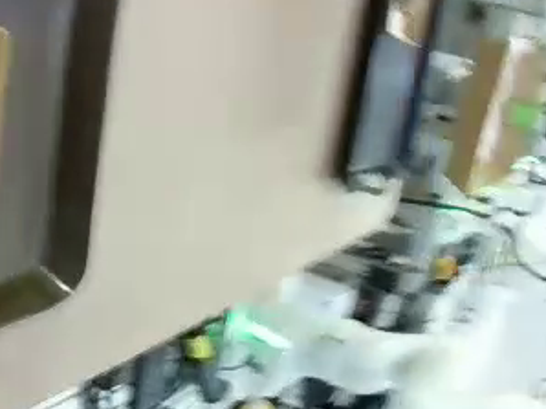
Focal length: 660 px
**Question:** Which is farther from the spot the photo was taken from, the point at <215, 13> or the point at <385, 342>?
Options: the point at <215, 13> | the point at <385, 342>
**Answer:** the point at <385, 342>

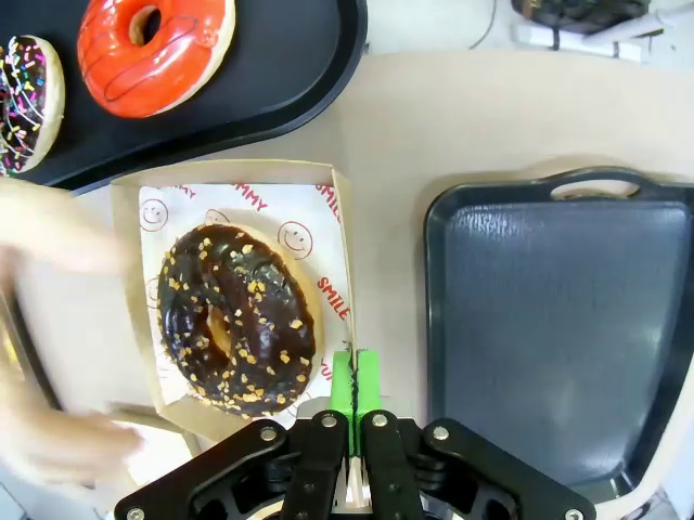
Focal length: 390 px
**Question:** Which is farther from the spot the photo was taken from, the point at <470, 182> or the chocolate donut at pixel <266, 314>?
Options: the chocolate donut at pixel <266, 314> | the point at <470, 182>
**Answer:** the point at <470, 182>

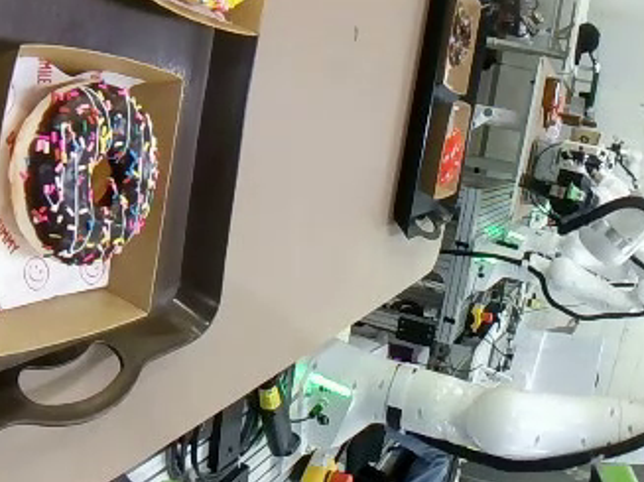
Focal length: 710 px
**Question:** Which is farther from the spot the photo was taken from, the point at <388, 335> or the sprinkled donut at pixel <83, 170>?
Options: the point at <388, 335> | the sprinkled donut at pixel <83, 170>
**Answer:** the point at <388, 335>

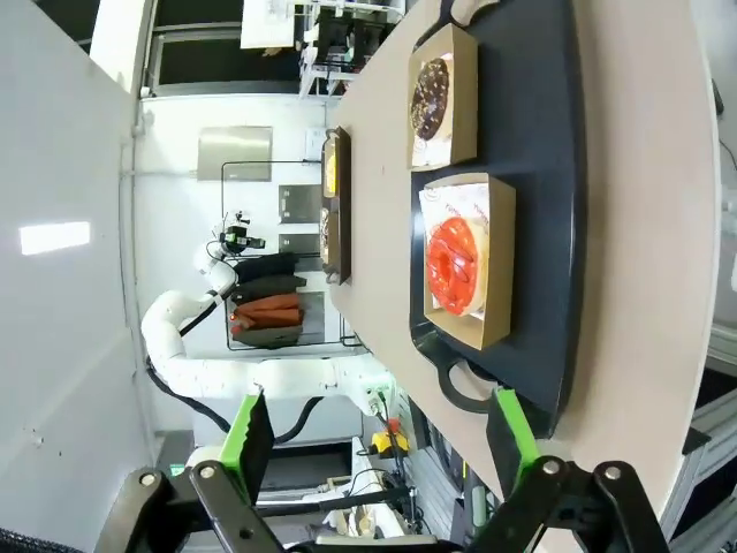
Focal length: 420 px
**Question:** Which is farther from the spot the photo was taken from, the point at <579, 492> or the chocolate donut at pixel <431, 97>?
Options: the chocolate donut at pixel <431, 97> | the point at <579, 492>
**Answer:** the chocolate donut at pixel <431, 97>

